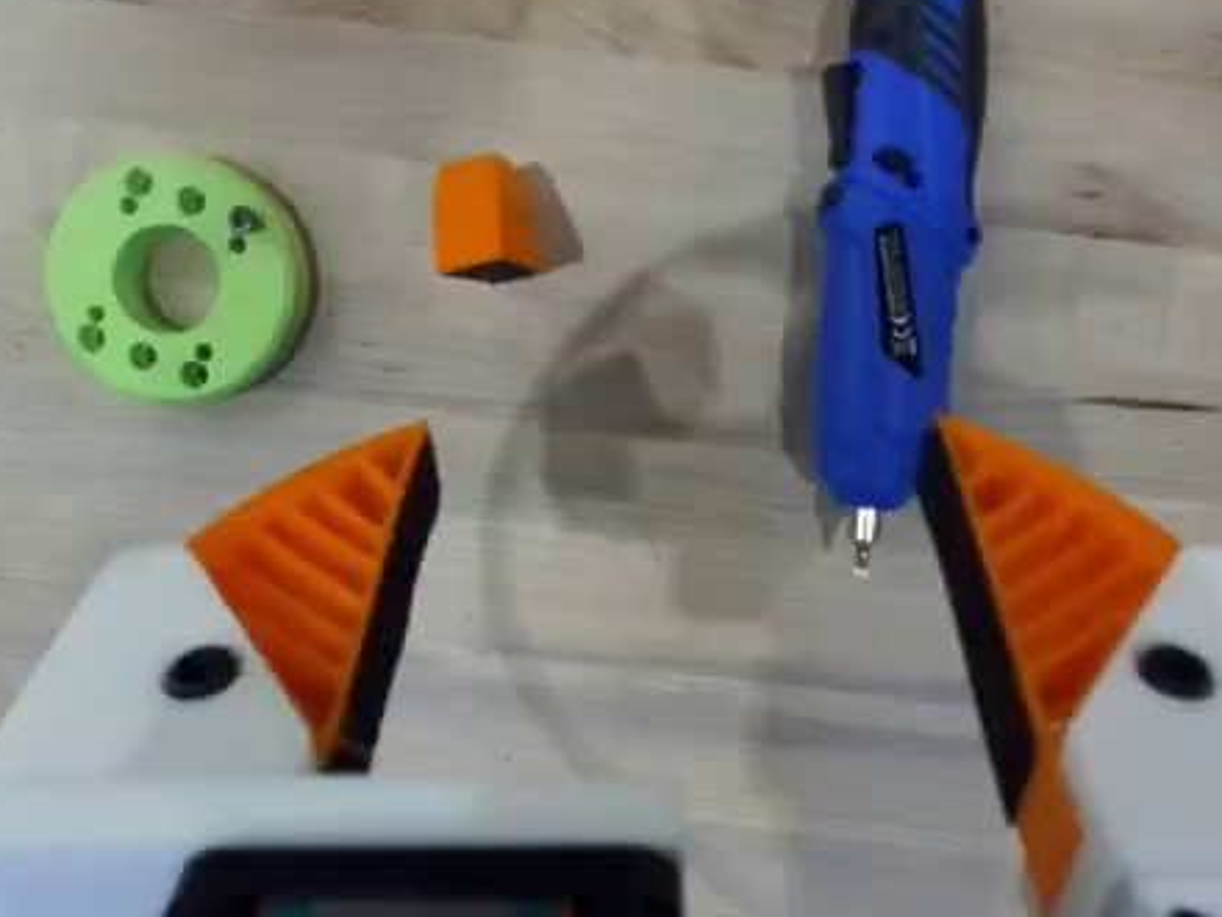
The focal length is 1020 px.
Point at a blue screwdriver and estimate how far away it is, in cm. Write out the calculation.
Pixel: (906, 87)
Endpoints: (822, 243), (975, 247)
Size in pixels = √((975 - 822)² + (247 - 243)²) = 153 px
Real size ≈ 5.1 cm
Depth = focal length · real size / size in pixels = 1020 · 5.1 / 153 = 34.0 cm
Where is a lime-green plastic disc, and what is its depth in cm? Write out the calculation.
Pixel: (154, 195)
Endpoints: (48, 279), (309, 279)
Size in pixels = 309 - 48 = 261 px
Real size ≈ 9.0 cm
Depth = focal length · real size / size in pixels = 1020 · 9.0 / 261 = 35.2 cm
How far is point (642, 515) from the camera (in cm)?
38.0
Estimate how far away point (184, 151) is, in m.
0.371
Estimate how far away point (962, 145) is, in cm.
33.3
